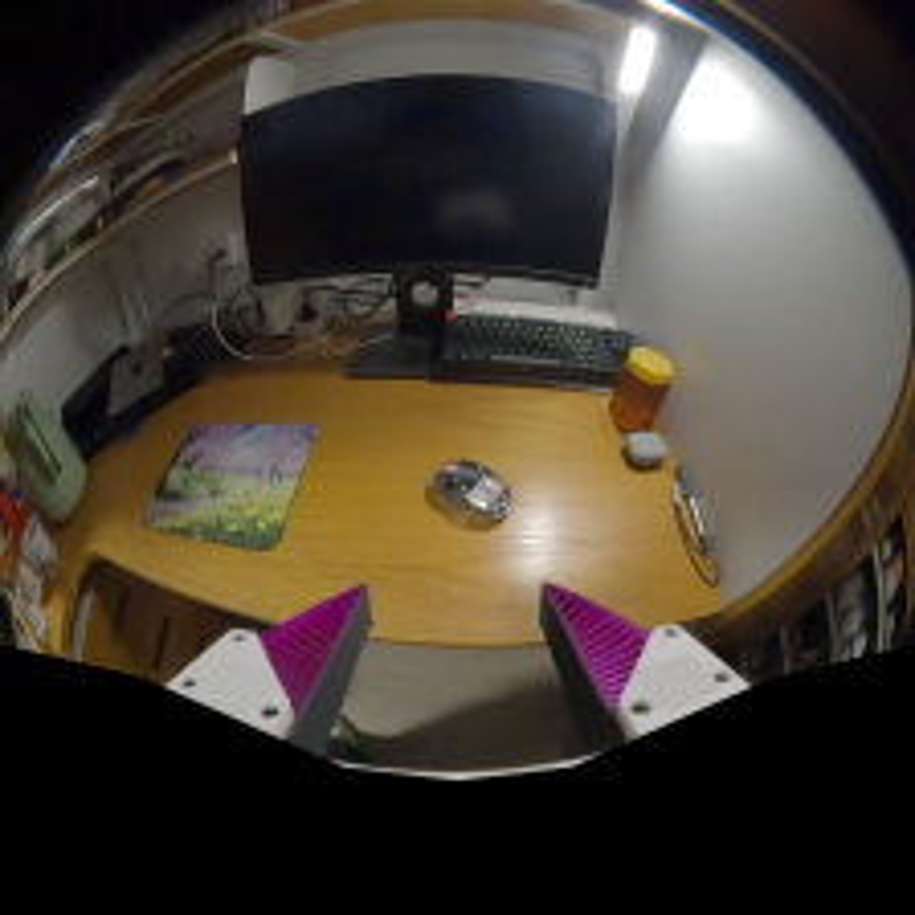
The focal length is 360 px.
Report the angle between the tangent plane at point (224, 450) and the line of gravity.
89°

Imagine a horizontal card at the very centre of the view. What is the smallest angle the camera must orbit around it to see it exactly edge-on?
48°

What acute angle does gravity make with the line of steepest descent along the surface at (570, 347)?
75°

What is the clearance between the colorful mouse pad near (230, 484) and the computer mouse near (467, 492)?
6.8 inches

